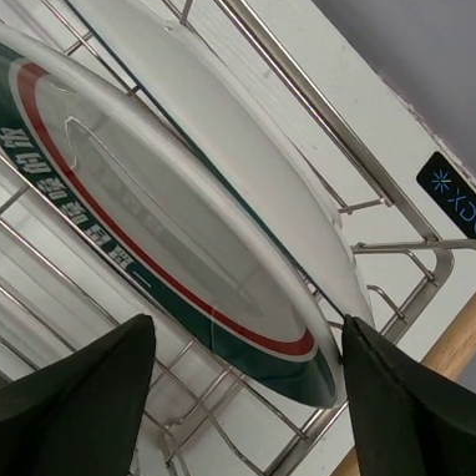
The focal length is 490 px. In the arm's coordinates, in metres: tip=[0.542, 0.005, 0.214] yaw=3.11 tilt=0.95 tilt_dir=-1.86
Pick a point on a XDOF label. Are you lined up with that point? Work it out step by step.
XDOF label: at (465, 206)
Where the gripper would land, going straight down: (176, 305)
Gap right in the image ≈ 0.252 m
Gap up in the image ≈ 0.080 m
Image right, in the arm's axes = (cos(yaw), sin(yaw)) = (cos(3.11), sin(3.11)) = (-1.000, 0.032)
Image up, in the arm's axes = (-sin(yaw), cos(yaw)) = (-0.032, -1.000)
Move = gap right × image right + gap up × image up = 0.252 × (-1.000, 0.032) + 0.080 × (-0.032, -1.000) = (-0.255, -0.072) m
Target = tip + move = (0.542, 0.005) + (-0.255, -0.072) = (0.287, -0.067) m
Length of the move = √((-0.255)² + (-0.072)²) = 0.265 m
Lined up (within 0.02 m)? 0.265 ≥ 0.02, so no
